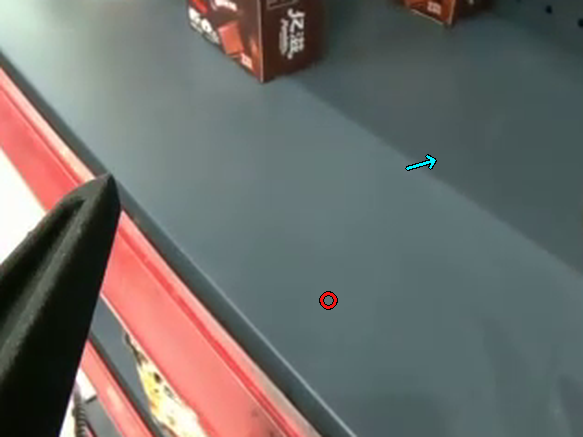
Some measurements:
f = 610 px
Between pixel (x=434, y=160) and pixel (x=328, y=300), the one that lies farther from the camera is pixel (x=434, y=160).
